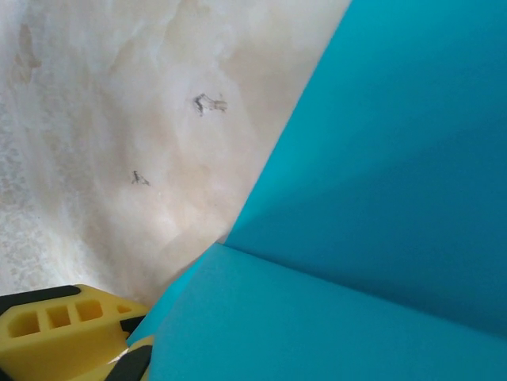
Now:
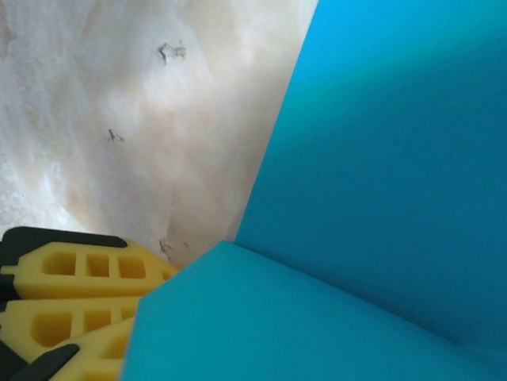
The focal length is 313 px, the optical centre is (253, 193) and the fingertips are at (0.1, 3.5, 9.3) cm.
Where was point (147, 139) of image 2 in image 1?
[175, 188]
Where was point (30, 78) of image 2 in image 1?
[53, 109]
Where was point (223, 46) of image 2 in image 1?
[273, 107]
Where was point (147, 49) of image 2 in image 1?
[182, 97]
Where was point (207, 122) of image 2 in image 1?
[246, 180]
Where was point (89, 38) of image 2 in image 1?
[117, 76]
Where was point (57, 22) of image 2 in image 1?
[84, 56]
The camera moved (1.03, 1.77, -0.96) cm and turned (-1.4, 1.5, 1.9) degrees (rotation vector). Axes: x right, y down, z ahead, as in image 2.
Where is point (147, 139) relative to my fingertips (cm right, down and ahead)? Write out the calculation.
Match in image 1: (175, 188)
Lens distortion: small
With the camera's turn undone = (175, 188) rotated by (1.4, -1.5, -1.9) degrees = (166, 183)
Shift in y = 183 − 139 = 44 px
Pixels from centre = 183 − 193 = -10 px
Depth = (focal length × move down − pixels from centre × move ahead) / shift = (313 × 1.77 − (-10) × (-0.96)) / 44 = (554.01 − 9.6) / 44 = 544.41 / 44 = 12.4 cm
Right of the camera = (x − centre x) × depth / focal length = (147 − 253) × 12.4 / 313 = -4.2 cm
Down from the camera = (y − centre y) × depth / focal length = (139 − 193) × 12.4 / 313 = -2.1 cm
Offset = (right, down, depth) − fingertips = (-4.2, -2.1, 12.4) − (0.1, 3.5, 9.3) = (-4.3, -5.6, 3.1) cm
Between the fingers? no
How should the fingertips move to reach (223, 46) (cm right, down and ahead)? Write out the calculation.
Match in image 1: (273, 107)
Lens distortion: small
With the camera's turn undone = (273, 107) rotated by (1.4, -1.5, -1.9) degrees = (262, 98)
Shift in y = 98 − 46 = 52 px
Pixels from centre = 98 − 193 = -95 px
Depth = (focal length × move down − pixels from centre × move ahead) / shift = (313 × 1.77 − (-95) × (-0.96)) / 52 = (554.01 − 91.2) / 52 = 462.81 / 52 = 8.9 cm
Right of the camera = (x − centre x) × depth / focal length = (223 − 253) × 8.9 / 313 = -0.9 cm
Down from the camera = (y − centre y) × depth / focal length = (46 − 193) × 8.9 / 313 = -4.2 cm
Offset = (right, down, depth) − fingertips = (-0.9, -4.2, 8.9) − (0.1, 3.5, 9.3) = (-1.0, -7.7, -0.4) cm
Between the fingers? no
